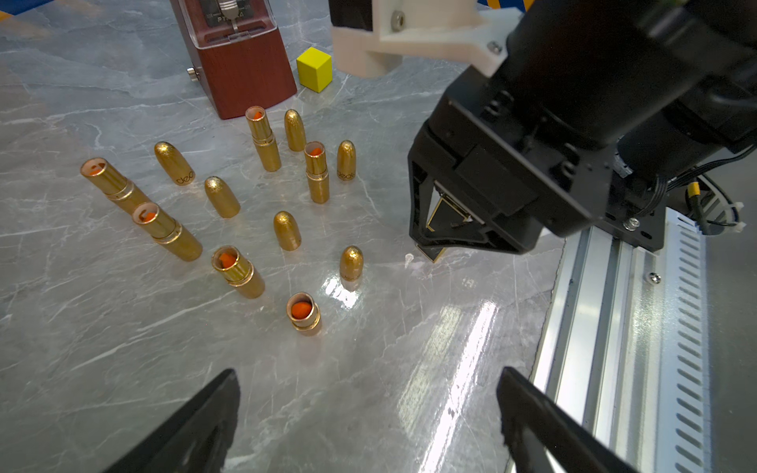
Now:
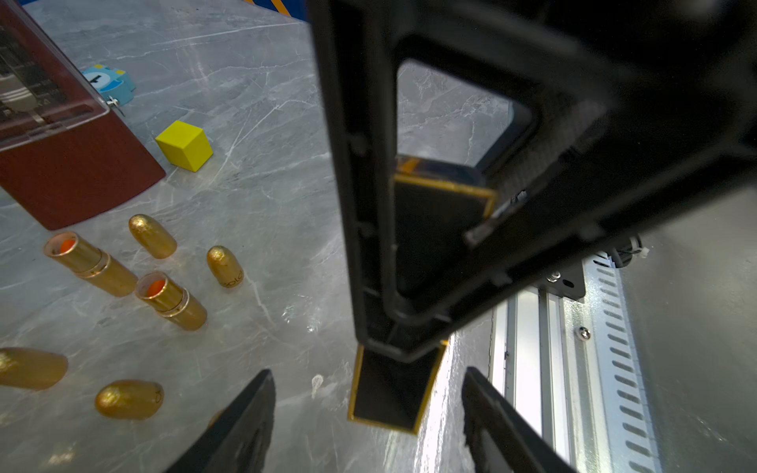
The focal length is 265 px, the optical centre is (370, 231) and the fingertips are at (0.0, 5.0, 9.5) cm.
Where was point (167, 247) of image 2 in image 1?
[301, 143]
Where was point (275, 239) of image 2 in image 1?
[379, 153]
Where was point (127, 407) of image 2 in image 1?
[287, 233]
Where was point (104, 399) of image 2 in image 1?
[280, 218]
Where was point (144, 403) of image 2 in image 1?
[291, 239]
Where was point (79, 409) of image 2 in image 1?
[248, 235]
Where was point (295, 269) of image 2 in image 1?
[395, 178]
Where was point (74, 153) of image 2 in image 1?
[250, 58]
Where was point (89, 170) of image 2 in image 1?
[255, 75]
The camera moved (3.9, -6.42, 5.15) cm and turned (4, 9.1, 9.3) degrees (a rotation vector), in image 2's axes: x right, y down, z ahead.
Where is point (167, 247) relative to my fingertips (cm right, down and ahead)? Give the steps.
Match in image 1: (301, 143)
Lens distortion: small
Corrected for the turn = (301, 143) rotated by (-4, -9.1, -9.3) degrees = (243, 175)
Parallax in x = 243 - 167 = 76 px
Pixels from centre = 243 - 370 = -127 px
Depth = (focal length * move right - pixels from centre * move ahead) / parallax = (265 * 3.9 - (-127) * 5.15) / 76 = (1033.5 - (-654.05)) / 76 = 1687.55 / 76 = 22.2 cm
Right of the camera = (x - centre x) * depth / focal length = (167 - 370) * 22.2 / 265 = -17.0 cm
Down from the camera = (y - centre y) * depth / focal length = (247 - 231) * 22.2 / 265 = 1.3 cm
From the fingertips = (right, down, depth) - fingertips = (-17.0, 1.3, 22.2) - (0.0, 5.0, 9.5) = (-17.0, -3.7, 12.7) cm
Between the fingers? no
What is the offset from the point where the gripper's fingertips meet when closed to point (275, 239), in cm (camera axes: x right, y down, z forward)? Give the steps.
Match in image 1: (379, 153)
Lens distortion: small, but non-square pixels can throw off triangulation
Depth by eye ~ 24.2 cm
Right of the camera = (x - centre x) * depth / focal length = (275 - 370) * 24.2 / 265 = -8.7 cm
Down from the camera = (y - centre y) * depth / focal length = (239 - 231) * 24.2 / 265 = 0.7 cm
From the fingertips = (right, down, depth) - fingertips = (-8.7, 0.7, 24.2) - (0.0, 5.0, 9.5) = (-8.7, -4.3, 14.7) cm
Between the fingers? no
